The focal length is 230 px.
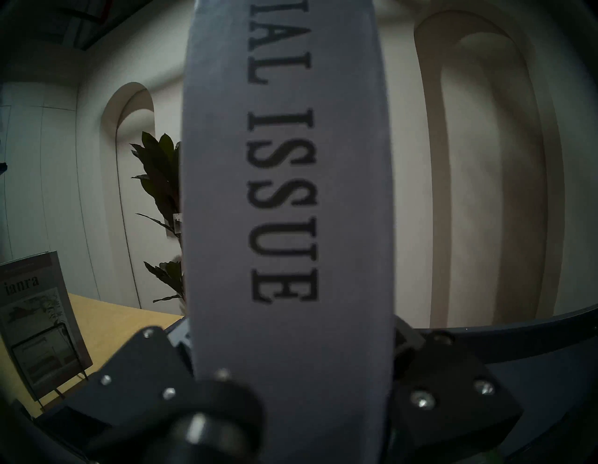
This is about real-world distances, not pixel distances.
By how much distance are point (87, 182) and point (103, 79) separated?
3.310 ft

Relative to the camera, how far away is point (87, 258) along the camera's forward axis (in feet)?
6.80

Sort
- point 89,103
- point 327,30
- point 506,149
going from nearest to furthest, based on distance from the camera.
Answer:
point 327,30
point 506,149
point 89,103

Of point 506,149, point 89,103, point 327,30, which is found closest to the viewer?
point 327,30

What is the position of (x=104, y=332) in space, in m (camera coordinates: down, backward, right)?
(0.272, -0.526, -0.519)

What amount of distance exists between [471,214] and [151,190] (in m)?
1.91

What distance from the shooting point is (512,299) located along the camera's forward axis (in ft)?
3.90

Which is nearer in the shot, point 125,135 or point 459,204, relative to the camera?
point 459,204

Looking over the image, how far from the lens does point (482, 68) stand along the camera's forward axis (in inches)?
41.86

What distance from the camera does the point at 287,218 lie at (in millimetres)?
52

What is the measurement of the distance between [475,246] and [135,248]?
9.161 feet

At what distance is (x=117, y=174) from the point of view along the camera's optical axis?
201.0 centimetres

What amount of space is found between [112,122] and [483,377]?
2.82 meters

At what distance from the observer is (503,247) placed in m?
1.18

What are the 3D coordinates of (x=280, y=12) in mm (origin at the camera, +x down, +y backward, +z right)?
(-59, -51, -4)

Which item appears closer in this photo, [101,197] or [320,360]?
[320,360]

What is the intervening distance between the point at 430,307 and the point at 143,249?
2.38m

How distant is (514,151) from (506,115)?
21.8 centimetres

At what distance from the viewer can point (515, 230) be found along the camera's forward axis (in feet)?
3.75

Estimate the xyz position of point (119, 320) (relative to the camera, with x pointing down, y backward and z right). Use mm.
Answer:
(260, -597, -523)

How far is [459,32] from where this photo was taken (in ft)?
3.46

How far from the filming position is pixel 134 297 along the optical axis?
2.18m

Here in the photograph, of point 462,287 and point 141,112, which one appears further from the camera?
point 141,112
